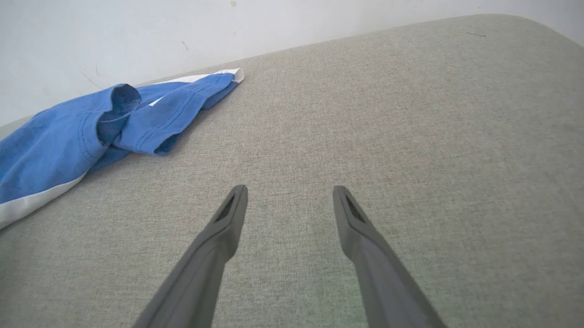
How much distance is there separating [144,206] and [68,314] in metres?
0.082

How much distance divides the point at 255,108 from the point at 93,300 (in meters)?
0.195

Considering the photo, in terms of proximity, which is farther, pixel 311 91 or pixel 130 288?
pixel 311 91

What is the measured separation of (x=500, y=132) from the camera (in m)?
0.161

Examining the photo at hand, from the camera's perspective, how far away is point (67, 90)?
52.4cm

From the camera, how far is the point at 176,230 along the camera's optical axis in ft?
0.526

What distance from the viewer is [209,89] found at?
24.1 cm

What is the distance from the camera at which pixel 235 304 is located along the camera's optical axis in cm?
12.7

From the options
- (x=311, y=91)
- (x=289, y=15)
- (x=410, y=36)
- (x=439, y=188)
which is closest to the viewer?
(x=439, y=188)

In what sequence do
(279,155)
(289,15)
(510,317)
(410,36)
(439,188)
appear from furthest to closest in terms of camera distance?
1. (289,15)
2. (410,36)
3. (279,155)
4. (439,188)
5. (510,317)

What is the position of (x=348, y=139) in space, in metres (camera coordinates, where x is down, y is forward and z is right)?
(-0.019, 0.180, 0.048)

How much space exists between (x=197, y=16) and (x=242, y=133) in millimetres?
330

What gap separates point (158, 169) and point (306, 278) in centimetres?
15.7

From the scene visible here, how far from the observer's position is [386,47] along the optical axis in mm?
268

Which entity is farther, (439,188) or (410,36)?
(410,36)

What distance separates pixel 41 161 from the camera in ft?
0.641

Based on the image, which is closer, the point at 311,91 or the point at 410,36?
the point at 311,91

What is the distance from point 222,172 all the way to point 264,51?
1.154 feet

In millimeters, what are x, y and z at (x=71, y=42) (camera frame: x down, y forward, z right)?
(-245, 435, -436)

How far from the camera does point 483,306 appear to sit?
104mm

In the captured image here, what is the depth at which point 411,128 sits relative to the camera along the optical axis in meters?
0.177

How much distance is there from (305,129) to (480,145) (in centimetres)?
13.0

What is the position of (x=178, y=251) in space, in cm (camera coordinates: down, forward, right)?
(5.9, 15.1, -7.4)
